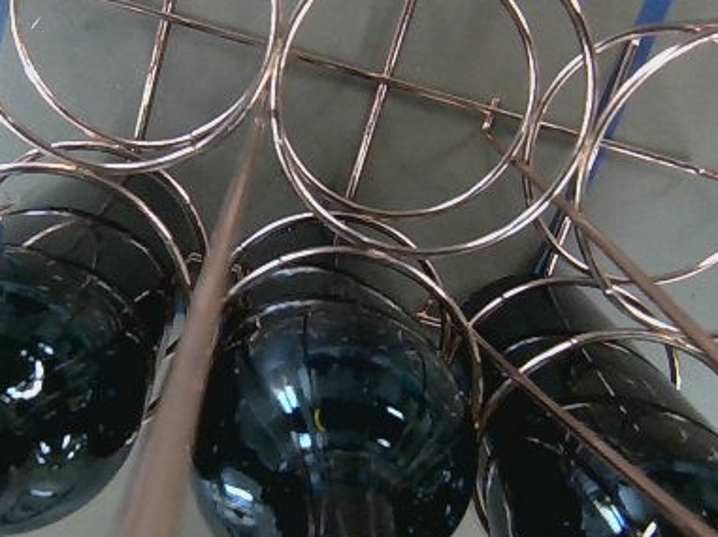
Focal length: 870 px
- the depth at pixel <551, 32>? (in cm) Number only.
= 34.1
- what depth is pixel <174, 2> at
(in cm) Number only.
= 32.8
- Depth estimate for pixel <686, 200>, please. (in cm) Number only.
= 36.5
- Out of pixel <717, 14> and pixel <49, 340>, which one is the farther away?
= pixel <717, 14>
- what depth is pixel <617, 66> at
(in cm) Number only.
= 34.6
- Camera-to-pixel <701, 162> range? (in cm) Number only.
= 36.0
